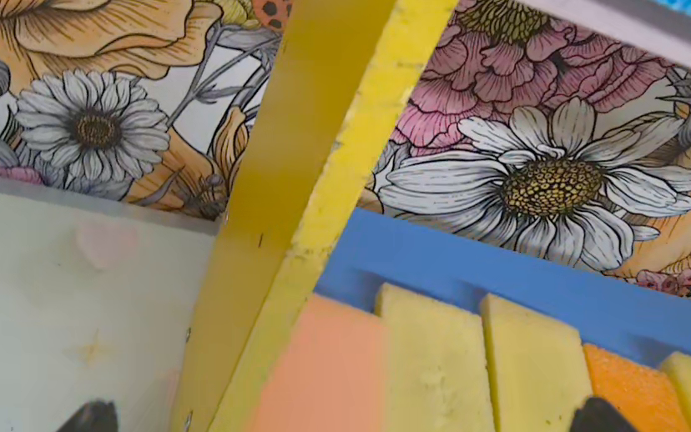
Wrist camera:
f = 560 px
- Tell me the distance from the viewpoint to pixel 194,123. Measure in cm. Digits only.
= 50.6
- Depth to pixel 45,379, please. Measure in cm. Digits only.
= 42.2
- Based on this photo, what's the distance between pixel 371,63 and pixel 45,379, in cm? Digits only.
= 39.7
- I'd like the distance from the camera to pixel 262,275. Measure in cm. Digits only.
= 18.9
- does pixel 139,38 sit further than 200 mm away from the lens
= yes
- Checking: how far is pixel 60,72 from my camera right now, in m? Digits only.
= 0.460
